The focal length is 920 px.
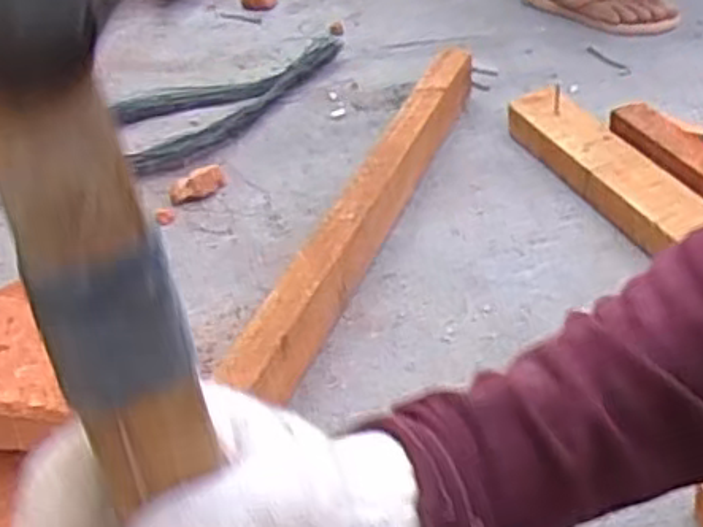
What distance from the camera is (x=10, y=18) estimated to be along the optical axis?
179 millimetres

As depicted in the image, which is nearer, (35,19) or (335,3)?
(35,19)

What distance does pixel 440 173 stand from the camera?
1.019 metres

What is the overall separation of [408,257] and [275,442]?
0.648 metres

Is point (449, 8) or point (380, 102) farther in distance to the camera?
point (449, 8)

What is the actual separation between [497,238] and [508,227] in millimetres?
20

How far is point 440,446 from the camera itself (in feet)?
0.987

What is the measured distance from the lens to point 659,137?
37.59 inches

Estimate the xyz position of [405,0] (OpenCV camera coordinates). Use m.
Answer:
(0.082, -0.397, 1.399)

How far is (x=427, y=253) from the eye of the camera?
916 millimetres

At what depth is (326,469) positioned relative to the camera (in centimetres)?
27.6

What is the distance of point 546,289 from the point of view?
85.6 cm

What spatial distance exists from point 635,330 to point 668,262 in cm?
3.4

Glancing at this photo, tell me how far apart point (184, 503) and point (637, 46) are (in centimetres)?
108.2

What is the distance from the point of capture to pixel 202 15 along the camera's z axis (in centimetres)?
137.7

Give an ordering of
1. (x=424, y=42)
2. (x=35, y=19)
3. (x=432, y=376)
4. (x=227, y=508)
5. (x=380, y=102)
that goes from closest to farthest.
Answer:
(x=35, y=19) → (x=227, y=508) → (x=432, y=376) → (x=380, y=102) → (x=424, y=42)

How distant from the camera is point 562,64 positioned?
3.865 ft

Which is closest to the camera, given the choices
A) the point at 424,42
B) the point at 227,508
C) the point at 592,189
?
the point at 227,508

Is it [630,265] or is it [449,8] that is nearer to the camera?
[630,265]

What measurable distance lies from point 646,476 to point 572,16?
3.462 ft

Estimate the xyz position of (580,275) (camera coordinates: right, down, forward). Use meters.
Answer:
(0.212, 0.011, 0.864)

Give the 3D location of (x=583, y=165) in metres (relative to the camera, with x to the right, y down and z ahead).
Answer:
(0.237, -0.100, 0.954)

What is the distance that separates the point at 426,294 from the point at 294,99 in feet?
1.337
